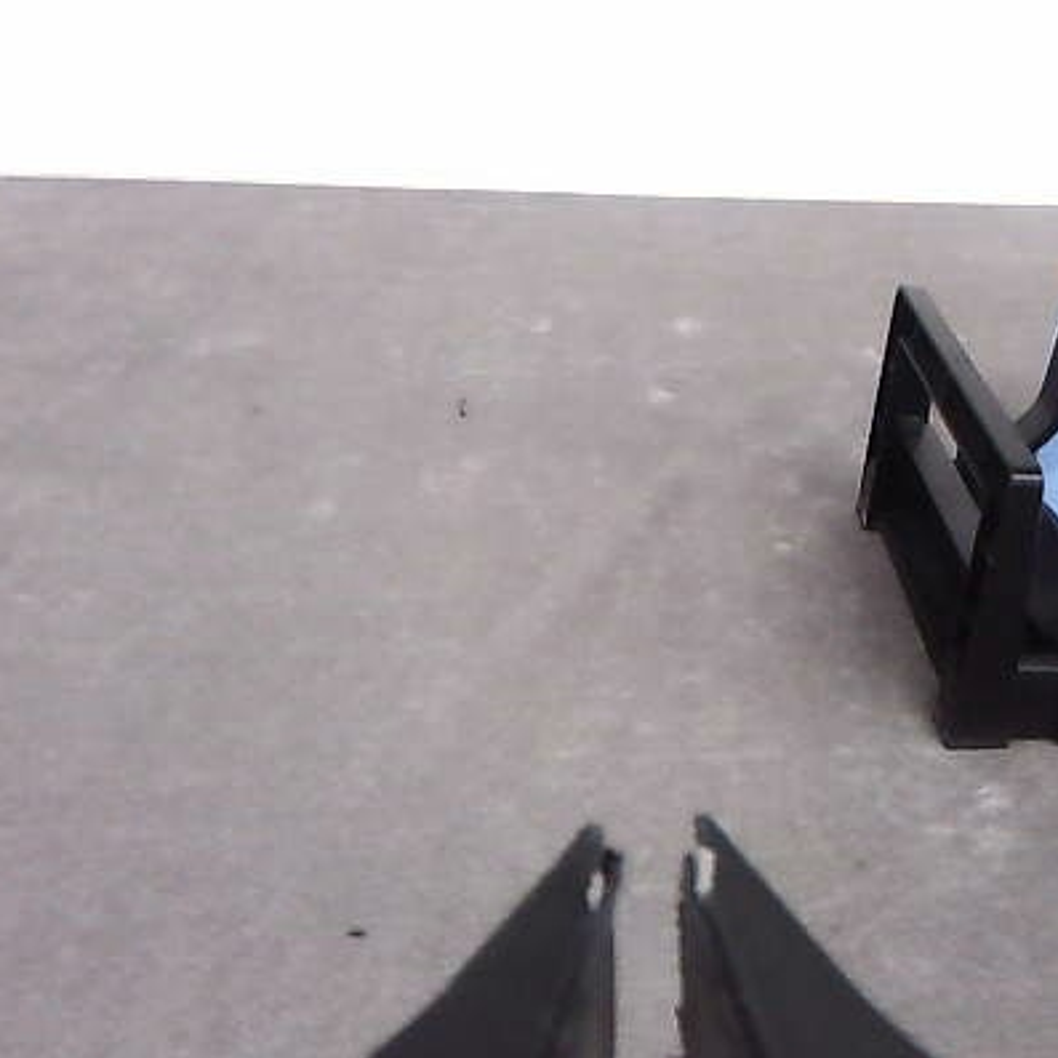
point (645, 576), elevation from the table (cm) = 0
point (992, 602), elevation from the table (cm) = 4
